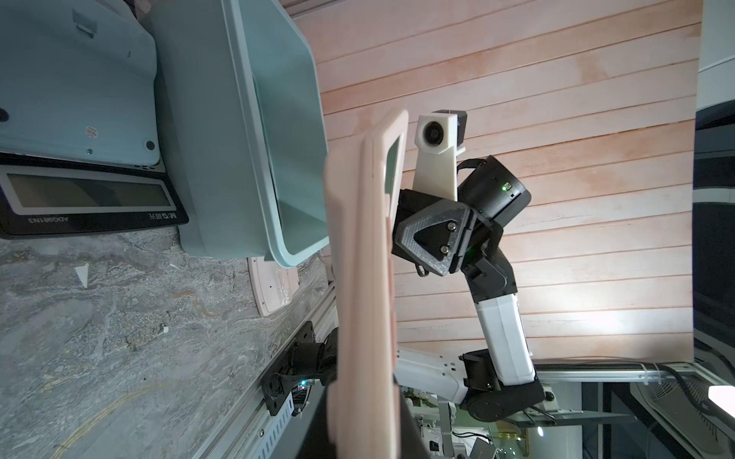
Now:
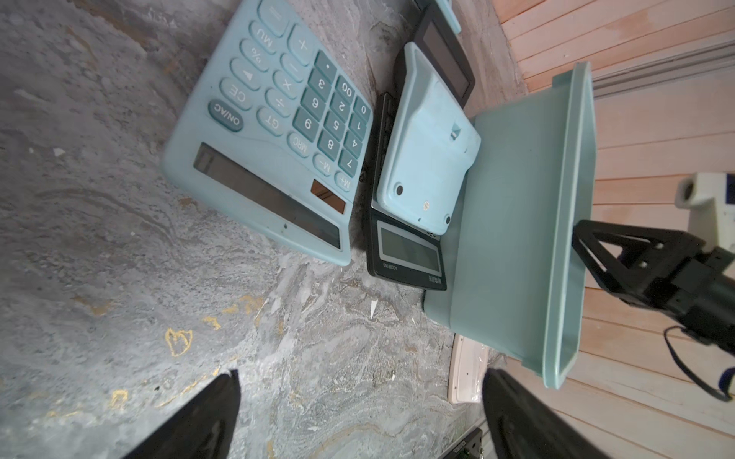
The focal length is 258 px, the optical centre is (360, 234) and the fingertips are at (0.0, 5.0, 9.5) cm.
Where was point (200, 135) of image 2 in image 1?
out of view
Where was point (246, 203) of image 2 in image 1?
out of view
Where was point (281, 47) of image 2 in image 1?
out of view
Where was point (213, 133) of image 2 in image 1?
out of view
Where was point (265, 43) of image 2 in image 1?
out of view
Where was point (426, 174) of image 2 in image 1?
[62, 90]
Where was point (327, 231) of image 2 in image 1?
out of view
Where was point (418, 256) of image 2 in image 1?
[123, 196]
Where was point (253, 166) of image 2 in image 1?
out of view
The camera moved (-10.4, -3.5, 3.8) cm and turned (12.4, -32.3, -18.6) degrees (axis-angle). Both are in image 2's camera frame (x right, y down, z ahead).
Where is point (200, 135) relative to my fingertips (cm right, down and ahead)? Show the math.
Same point in image 1: out of view, so can't triangulate
Depth by eye ≈ 12.2 cm
Right of the camera ≈ -7.6 cm
Down from the camera ≈ -4.4 cm
From the fingertips = (right, down, depth) - fingertips = (-7.6, -4.4, 12.2) - (0.0, 5.0, 9.5) = (-7.6, -9.4, 2.7) cm
Between the fingers? no
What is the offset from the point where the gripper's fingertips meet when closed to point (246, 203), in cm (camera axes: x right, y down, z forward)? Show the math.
Same point in image 1: out of view, so can't triangulate
Depth by eye ≈ 12.8 cm
Right of the camera = (x - centre x) · depth / focal length = (246 - 360) · 12.8 / 258 = -5.7 cm
Down from the camera = (y - centre y) · depth / focal length = (203 - 234) · 12.8 / 258 = -1.5 cm
From the fingertips = (right, down, depth) - fingertips = (-5.7, -1.5, 12.8) - (0.0, 5.0, 9.5) = (-5.7, -6.5, 3.3) cm
Between the fingers? no
